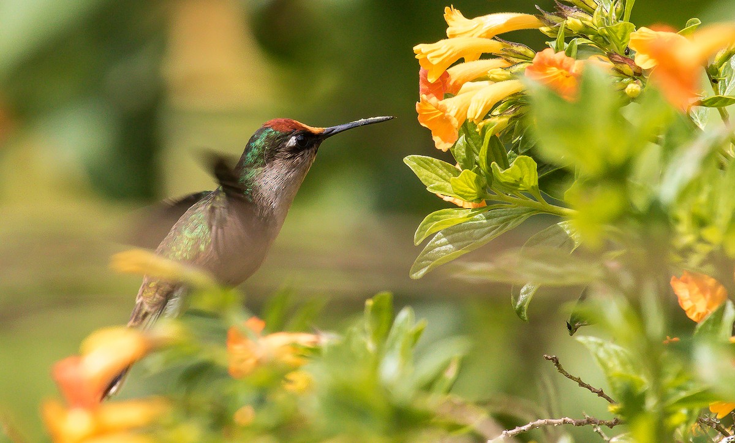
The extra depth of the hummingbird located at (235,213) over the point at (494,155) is 9.0 cm.
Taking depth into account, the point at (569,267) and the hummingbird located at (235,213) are 13.3 cm apart.
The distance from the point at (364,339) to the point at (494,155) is 3.8 cm.
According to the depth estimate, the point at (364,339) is 14.7 cm from the camera.
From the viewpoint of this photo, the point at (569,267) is 13.8 cm away.
